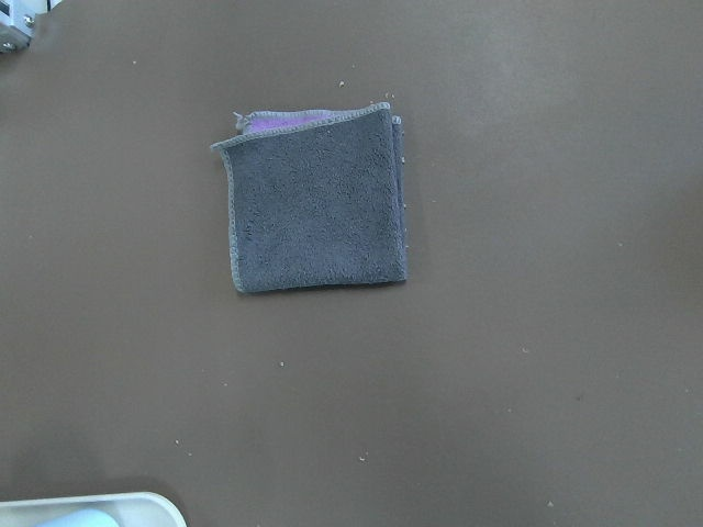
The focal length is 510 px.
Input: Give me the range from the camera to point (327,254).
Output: 35.2cm.
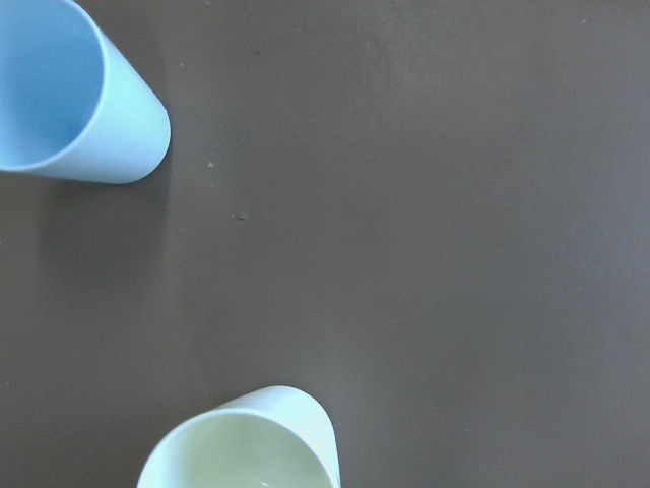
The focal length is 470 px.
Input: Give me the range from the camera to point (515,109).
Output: 24.7cm.
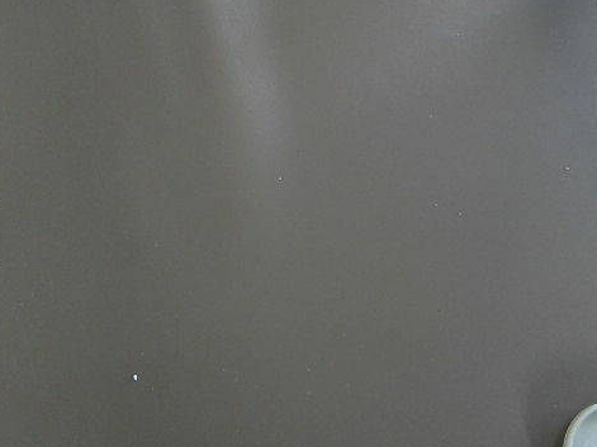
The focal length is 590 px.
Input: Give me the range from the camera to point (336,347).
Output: 38.6cm.
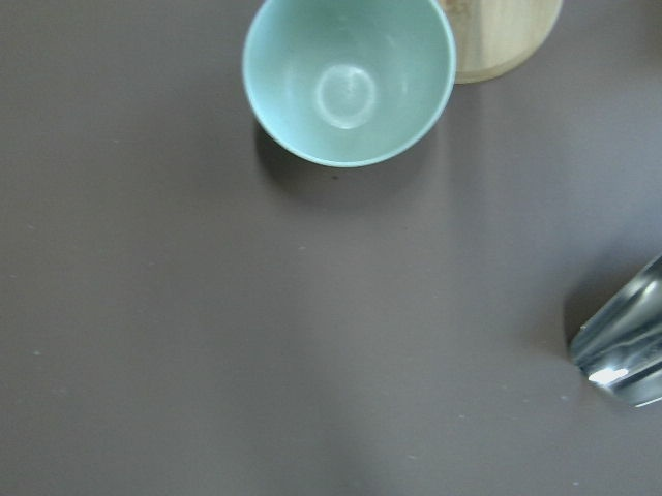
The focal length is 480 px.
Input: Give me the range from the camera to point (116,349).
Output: 36.0cm.
